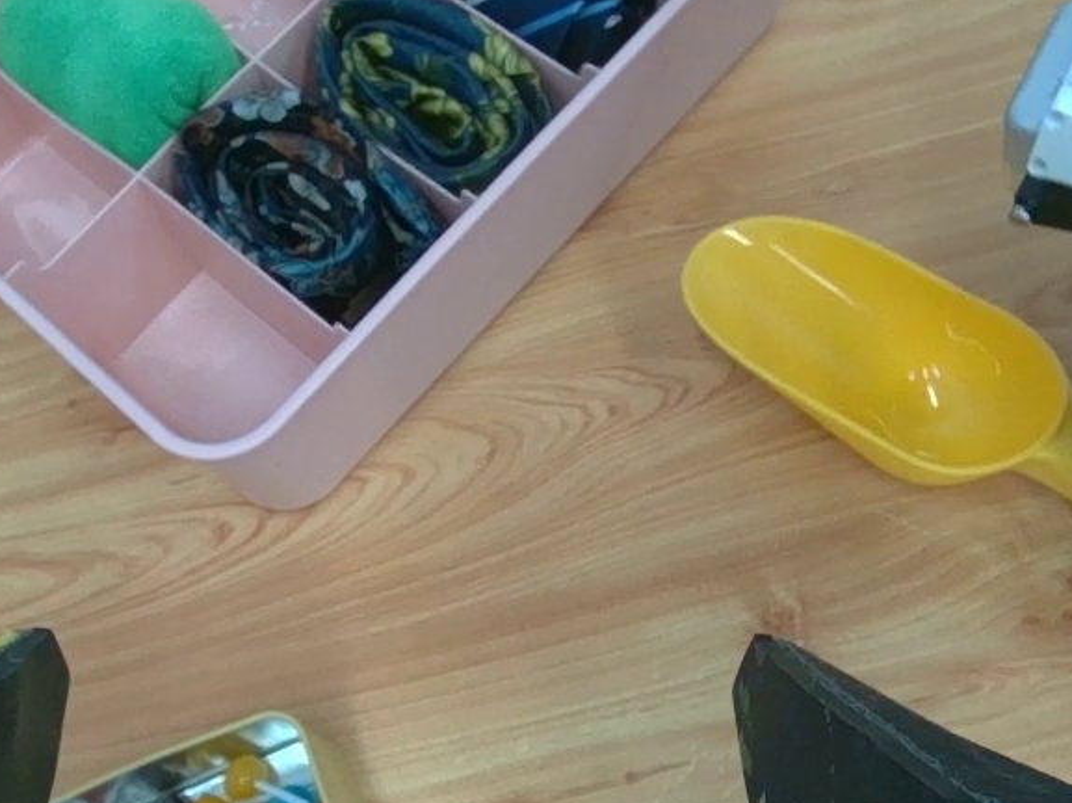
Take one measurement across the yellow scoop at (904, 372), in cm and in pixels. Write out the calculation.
Actual span ≈ 6.0 cm
Opposite edges: (861, 454), (951, 285)
Span in the image = √((951 - 861)² + (454 - 285)²) = 191 px
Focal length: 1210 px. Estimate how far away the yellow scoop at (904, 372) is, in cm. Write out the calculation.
Depth = focal length · actual span / span in the image = 1210 · 6.0 / 191 = 38.0 cm
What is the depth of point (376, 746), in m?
0.411
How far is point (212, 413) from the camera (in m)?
0.457
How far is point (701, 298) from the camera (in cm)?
41.0
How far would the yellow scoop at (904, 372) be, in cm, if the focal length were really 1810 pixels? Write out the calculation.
Depth = focal length · actual span / span in the image = 1810 · 6.0 / 191 = 56.9 cm
